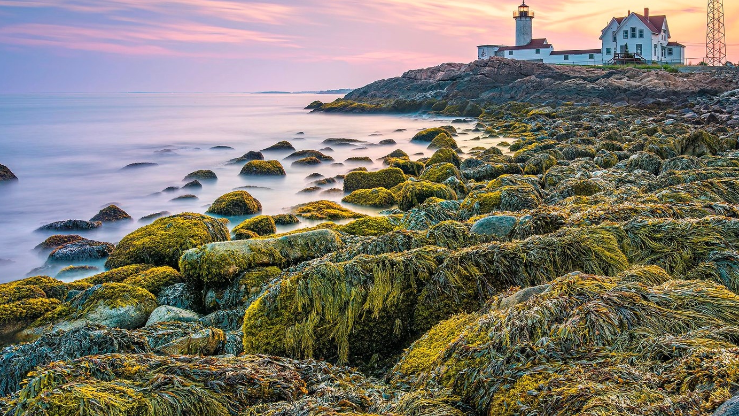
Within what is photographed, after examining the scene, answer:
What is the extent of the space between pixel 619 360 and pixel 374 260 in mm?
1932

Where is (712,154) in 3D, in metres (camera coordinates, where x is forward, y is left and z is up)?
(10.52, -7.46, 1.16)

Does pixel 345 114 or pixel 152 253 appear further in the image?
pixel 345 114

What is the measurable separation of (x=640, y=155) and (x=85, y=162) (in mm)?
19109

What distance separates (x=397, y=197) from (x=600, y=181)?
3.67 meters

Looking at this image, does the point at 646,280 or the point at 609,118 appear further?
the point at 609,118

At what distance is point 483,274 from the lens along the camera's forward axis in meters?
3.73

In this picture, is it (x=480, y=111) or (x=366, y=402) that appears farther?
(x=480, y=111)

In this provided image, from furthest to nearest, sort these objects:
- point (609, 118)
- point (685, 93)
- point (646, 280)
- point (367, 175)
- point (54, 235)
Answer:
point (685, 93) → point (609, 118) → point (367, 175) → point (54, 235) → point (646, 280)

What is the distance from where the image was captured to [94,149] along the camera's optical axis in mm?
24472

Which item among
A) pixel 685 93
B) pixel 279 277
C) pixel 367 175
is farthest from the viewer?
pixel 685 93

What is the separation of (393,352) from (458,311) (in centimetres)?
50

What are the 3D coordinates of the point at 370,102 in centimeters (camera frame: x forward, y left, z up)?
(5795, -26, 1180)

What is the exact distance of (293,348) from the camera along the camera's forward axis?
11.5 feet

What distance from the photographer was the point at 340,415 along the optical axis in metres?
2.20

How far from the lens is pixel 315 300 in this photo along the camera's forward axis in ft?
11.8

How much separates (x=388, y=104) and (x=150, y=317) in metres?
48.3

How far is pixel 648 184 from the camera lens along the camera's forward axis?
7.02 m

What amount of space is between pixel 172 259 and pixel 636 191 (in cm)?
586

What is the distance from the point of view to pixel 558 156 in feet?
39.4

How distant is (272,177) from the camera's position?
14965 mm

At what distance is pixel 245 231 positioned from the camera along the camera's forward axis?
302 inches

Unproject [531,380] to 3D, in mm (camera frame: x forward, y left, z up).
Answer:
(2257, -715, -753)
